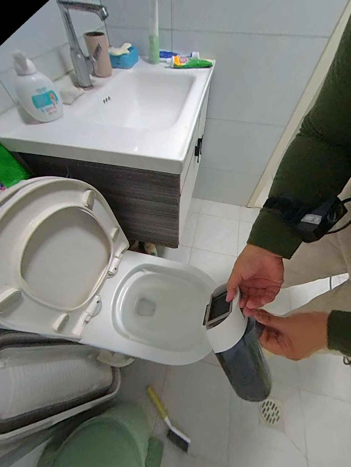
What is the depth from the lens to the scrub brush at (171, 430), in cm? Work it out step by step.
Edge pixels: (146, 389), (188, 448)
Real size across the line of sight ≈ 30.6 cm
Apparent size = √((188 - 146)² + (448 - 389)²) = 72 px
Focal length ≈ 180 px
Distance from the camera = focal length × real size / apparent size = 180 × 30.6 / 72 = 76.5 cm
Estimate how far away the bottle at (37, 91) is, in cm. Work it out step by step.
Edge pixels: (16, 51), (51, 121)
Real size across the line of sight ≈ 20.0 cm
Apparent size = √((51 - 16)² + (121 - 51)²) = 78 px
Distance from the camera = focal length × real size / apparent size = 180 × 20.0 / 78 = 46.2 cm
